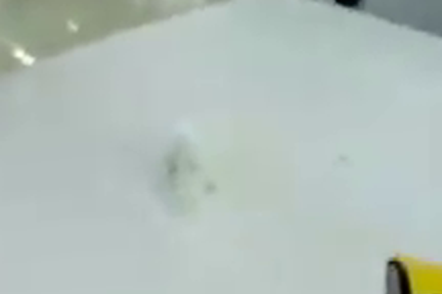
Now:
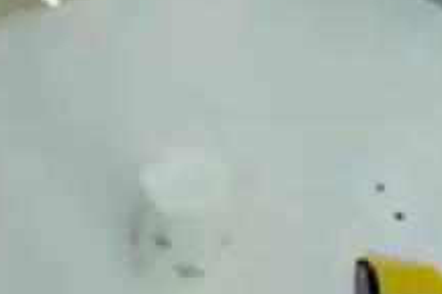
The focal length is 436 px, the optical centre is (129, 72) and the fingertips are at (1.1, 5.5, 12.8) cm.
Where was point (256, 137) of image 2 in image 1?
[241, 123]
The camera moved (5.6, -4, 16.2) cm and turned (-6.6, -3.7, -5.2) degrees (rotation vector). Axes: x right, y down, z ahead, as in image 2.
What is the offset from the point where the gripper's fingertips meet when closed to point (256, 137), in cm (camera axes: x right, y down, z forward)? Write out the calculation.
Match in image 1: (241, 123)
Lens distortion: small
Without the rotation = (241, 123) rotated by (6.6, 3.7, 5.2) degrees = (268, 84)
Parallax in y = 84 - 137 = -53 px
Pixels from centre = 84 - 72 = 12 px
Depth = (focal length × move down - pixels from centre × move ahead) / parallax = (436 × (-4) - 12 × 16.2) / (-53) = (-1744 - 194.4) / (-53) = -1938.4 / (-53) = 36.6 cm
Right of the camera ≈ 11.2 cm
Down from the camera ≈ 5.7 cm
From the fingertips = (right, down, depth) - fingertips = (11.2, 5.7, 36.6) - (1.1, 5.5, 12.8) = (10.1, 0.2, 23.8) cm
Between the fingers? no
